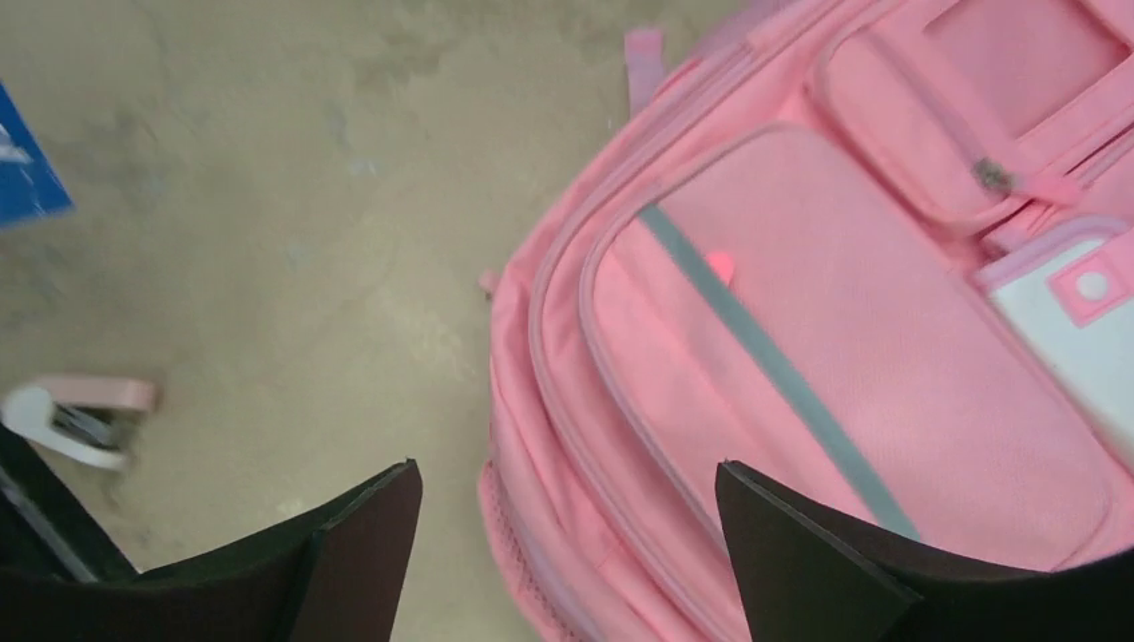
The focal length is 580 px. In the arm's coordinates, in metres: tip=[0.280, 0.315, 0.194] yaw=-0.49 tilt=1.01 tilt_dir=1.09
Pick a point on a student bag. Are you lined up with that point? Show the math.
Student bag: at (856, 401)
Spot straight below the gripper: (573, 479)
Offset right in the picture ≈ 0.110 m
Offset up in the picture ≈ 0.028 m
Picture right, in the arm's axes = (cos(yaw), sin(yaw)) = (cos(-0.49), sin(-0.49)) = (0.882, -0.471)
Picture up, in the arm's axes = (-sin(yaw), cos(yaw)) = (0.471, 0.882)
Move = offset right × picture right + offset up × picture up = 0.110 × (0.882, -0.471) + 0.028 × (0.471, 0.882) = (0.110, -0.027) m
Goal = tip + move = (0.280, 0.315) + (0.110, -0.027) = (0.390, 0.288) m
Length of the move = √(0.110² + (-0.027)²) = 0.113 m
Lined up (within 0.02 m)? 0.113 ≥ 0.02, so no
